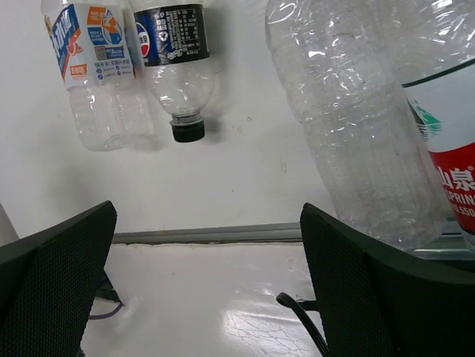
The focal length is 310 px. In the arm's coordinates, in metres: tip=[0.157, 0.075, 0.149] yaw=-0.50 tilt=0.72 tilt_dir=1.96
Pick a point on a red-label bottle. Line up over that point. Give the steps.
Red-label bottle: pixel (443, 94)
Where the gripper would land: (303, 132)
Error right in the image: about 0.081 m
Error up in the image: about 0.049 m
Image right, in the arm's axes = (cos(yaw), sin(yaw)) = (cos(-0.50), sin(-0.50)) = (0.878, -0.479)
Image up, in the arm's axes = (-sin(yaw), cos(yaw)) = (0.479, 0.878)
Move = error right * image right + error up * image up = 0.081 * (0.878, -0.479) + 0.049 * (0.479, 0.878) = (0.095, 0.004) m
Target = tip + move = (0.157, 0.075) + (0.095, 0.004) = (0.252, 0.079) m
Length of the move = sqrt(0.095^2 + 0.004^2) = 0.095 m
Lined up to begin with (within 0.02 m)? 0.095 >= 0.02, so no
